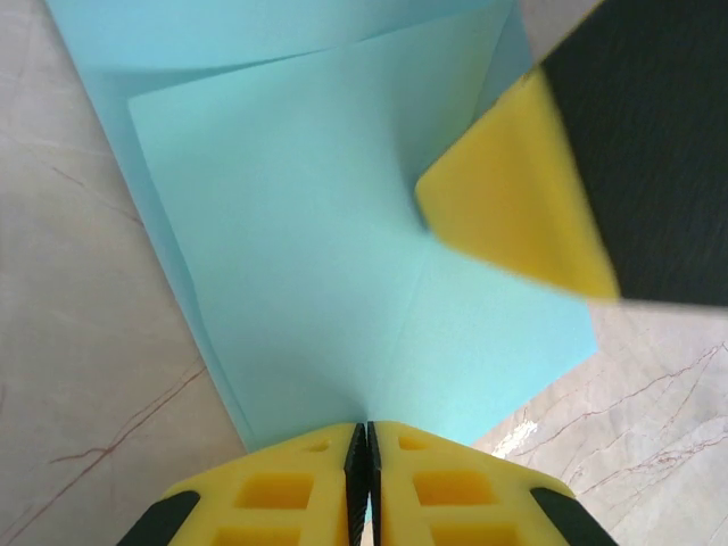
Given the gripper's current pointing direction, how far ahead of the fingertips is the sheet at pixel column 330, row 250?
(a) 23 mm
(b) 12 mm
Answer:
b
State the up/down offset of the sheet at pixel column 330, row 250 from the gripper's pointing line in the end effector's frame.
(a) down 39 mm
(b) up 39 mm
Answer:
b
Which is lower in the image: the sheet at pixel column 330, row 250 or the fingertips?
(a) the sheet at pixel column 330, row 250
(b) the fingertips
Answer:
b
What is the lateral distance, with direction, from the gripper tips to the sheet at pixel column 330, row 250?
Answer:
left 6 mm
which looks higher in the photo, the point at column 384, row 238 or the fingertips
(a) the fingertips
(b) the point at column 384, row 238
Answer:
b
